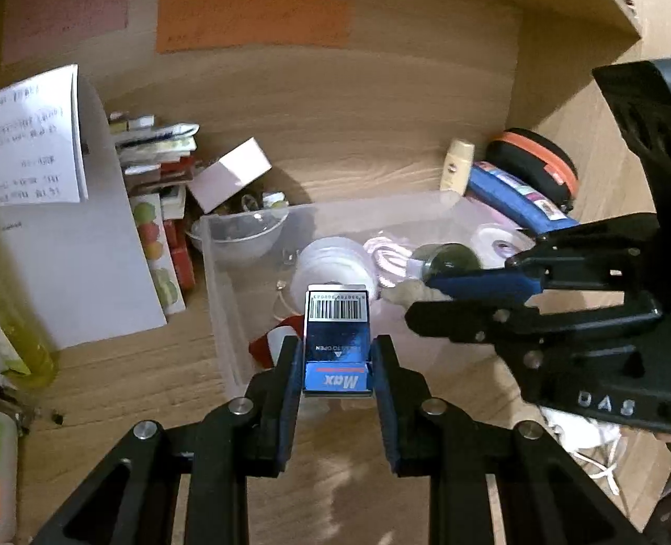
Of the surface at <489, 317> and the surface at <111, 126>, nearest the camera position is the surface at <489, 317>.
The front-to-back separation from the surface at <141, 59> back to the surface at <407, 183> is 237 millimetres.
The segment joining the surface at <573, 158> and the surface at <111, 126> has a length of 565 millimetres.
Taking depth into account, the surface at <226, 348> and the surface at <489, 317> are 112 millimetres apart.
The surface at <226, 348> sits 137 millimetres from the camera.
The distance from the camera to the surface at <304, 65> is 286 millimetres.
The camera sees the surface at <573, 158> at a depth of 360 millimetres.
